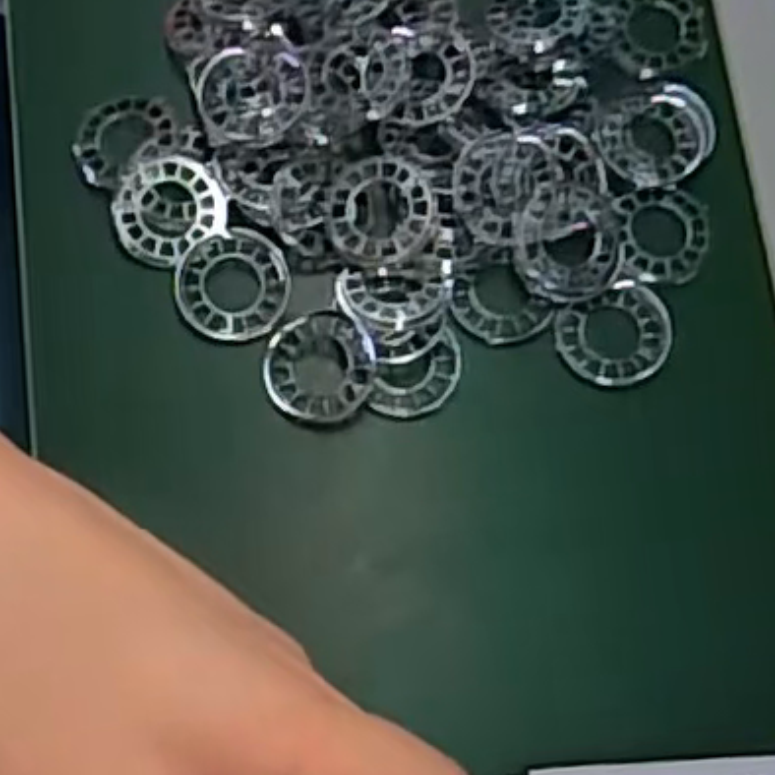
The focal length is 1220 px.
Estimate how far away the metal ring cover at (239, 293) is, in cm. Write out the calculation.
Endpoints: (235, 226), (235, 346)
Actual size ≈ 6.3 cm
Size in the image = 346 - 226 = 120 px
Distance from the camera = focal length × actual size / size in the image = 1220 × 6.3 / 120 = 64.0 cm
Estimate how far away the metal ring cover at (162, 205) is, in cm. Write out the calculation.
Endpoints: (109, 210), (229, 210)
Actual size ≈ 6.4 cm
Size in the image = 229 - 109 = 120 px
Distance from the camera = focal length × actual size / size in the image = 1220 × 6.4 / 120 = 65.1 cm
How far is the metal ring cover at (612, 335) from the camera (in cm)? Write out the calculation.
Endpoints: (552, 334), (673, 334)
Actual size ≈ 6.4 cm
Size in the image = 673 - 552 = 121 px
Distance from the camera = focal length × actual size / size in the image = 1220 × 6.4 / 121 = 64.5 cm
